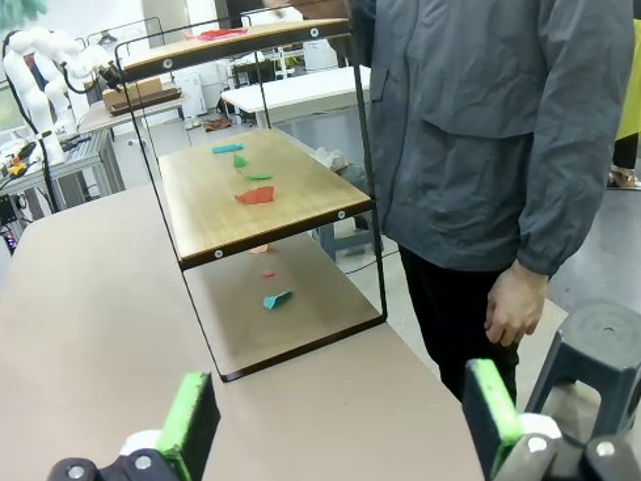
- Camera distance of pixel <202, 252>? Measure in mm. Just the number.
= 432
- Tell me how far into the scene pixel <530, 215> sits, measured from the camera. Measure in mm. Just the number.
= 522
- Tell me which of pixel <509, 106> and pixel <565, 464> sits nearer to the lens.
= pixel <565, 464>
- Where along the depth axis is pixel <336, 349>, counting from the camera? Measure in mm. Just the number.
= 529
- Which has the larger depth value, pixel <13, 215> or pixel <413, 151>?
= pixel <13, 215>
